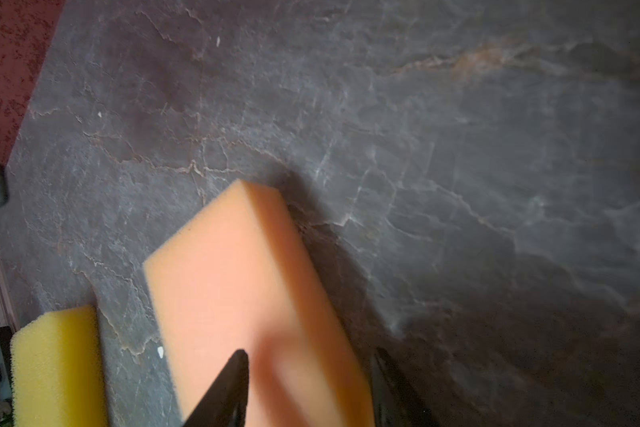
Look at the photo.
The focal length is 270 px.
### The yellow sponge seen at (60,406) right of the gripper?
no

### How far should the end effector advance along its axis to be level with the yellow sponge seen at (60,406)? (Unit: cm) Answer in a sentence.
Only counting the approach direction, the yellow sponge seen at (60,406) is forward of the fingertip plane by 4.1 cm.

